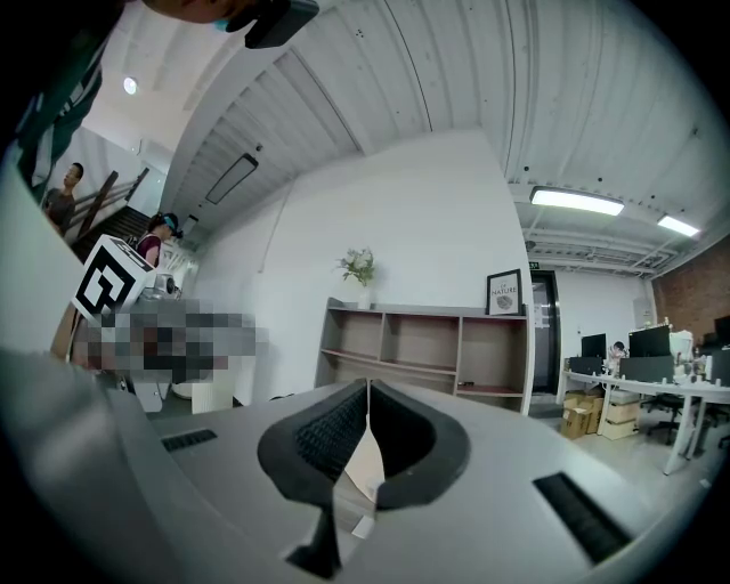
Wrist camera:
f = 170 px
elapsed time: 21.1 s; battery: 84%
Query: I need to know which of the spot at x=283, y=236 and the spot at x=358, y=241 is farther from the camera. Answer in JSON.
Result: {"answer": "spot at x=283, y=236"}
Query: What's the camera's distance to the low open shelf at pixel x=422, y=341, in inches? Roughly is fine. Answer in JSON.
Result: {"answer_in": 31}
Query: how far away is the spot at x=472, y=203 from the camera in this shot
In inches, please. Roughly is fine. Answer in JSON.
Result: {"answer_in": 34}
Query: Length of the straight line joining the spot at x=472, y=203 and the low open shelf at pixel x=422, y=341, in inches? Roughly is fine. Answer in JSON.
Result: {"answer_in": 33}
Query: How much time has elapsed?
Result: The elapsed time is 21.1 s.
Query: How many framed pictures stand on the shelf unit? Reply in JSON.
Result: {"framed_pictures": 1}
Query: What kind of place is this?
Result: It looks like an indoor office or workspace with white walls.
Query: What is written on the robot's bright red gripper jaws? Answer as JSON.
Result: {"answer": null, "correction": "The gripper jaws are black, not bright red, and no writing is visible on them."}
